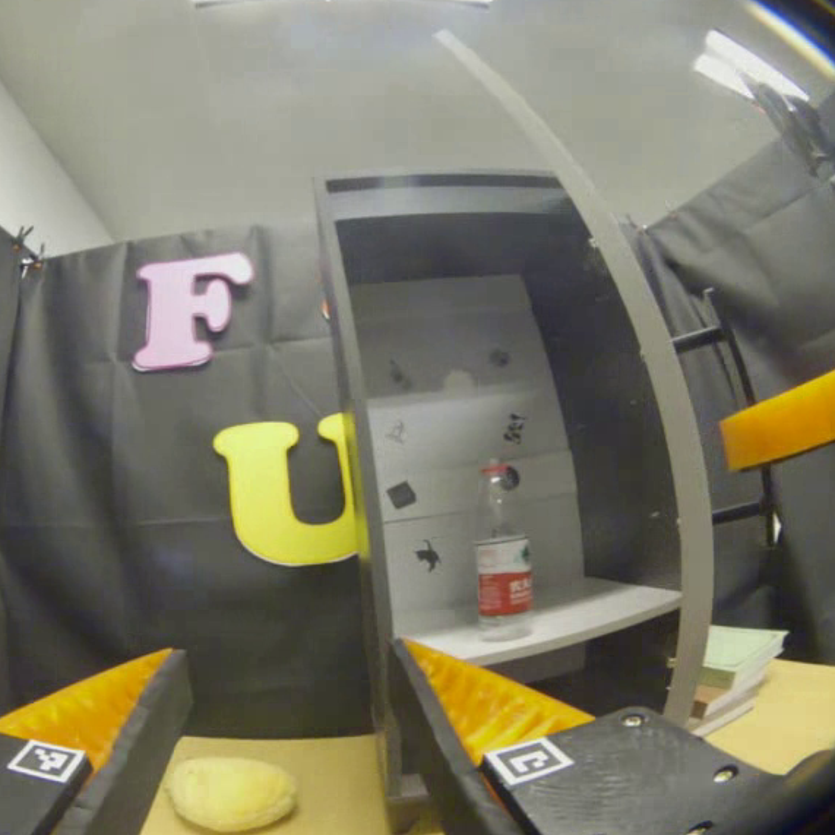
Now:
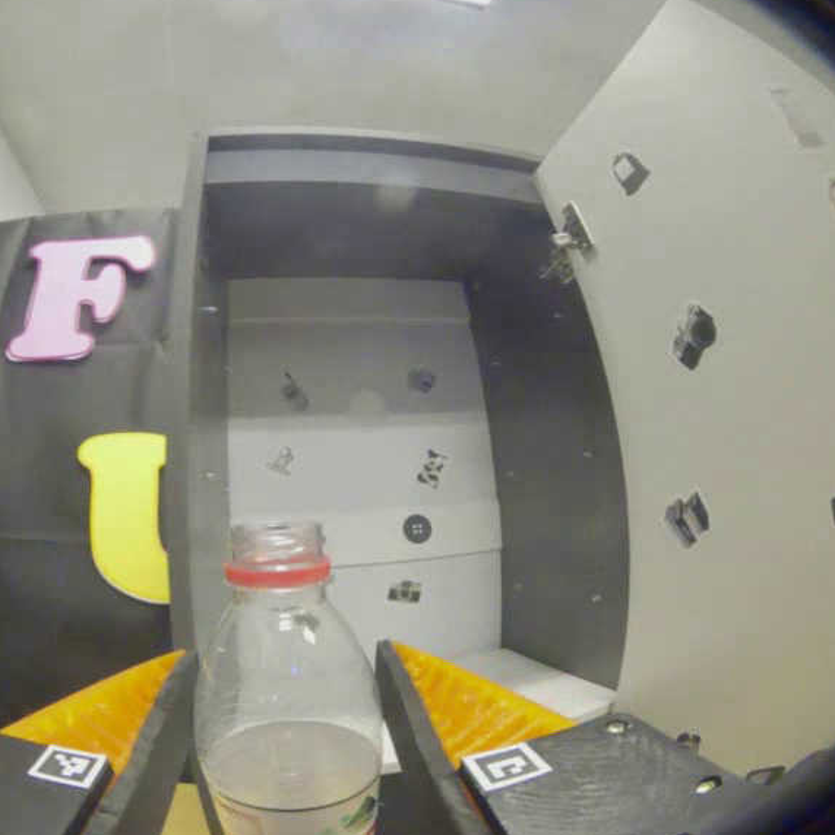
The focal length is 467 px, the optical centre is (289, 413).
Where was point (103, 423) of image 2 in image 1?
[231, 417]
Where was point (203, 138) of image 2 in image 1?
[321, 182]
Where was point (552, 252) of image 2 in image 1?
[589, 251]
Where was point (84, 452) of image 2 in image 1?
[218, 443]
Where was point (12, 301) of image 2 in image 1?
[130, 319]
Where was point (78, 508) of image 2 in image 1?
[219, 491]
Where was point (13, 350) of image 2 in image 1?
[139, 361]
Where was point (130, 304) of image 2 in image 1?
[238, 314]
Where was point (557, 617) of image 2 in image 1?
[627, 544]
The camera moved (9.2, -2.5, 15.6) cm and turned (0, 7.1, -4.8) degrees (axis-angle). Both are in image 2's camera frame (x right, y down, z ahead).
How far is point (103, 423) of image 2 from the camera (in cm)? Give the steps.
In image 1: (231, 417)
Lens distortion: too large to triangulate
Depth by eye ≈ 74.9 cm
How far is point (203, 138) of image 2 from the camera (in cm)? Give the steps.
In image 1: (321, 182)
Lens distortion: too large to triangulate
Depth by eye ≈ 41.7 cm
